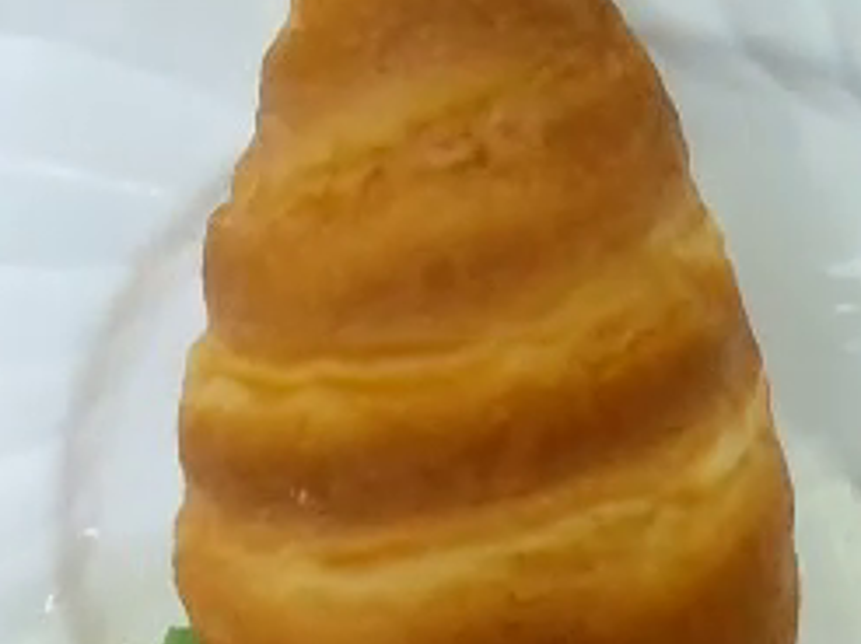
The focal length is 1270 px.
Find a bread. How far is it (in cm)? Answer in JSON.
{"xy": [488, 547], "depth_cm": 11.0}
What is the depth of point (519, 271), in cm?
11.0
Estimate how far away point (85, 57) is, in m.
0.131
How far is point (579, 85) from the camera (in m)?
0.111
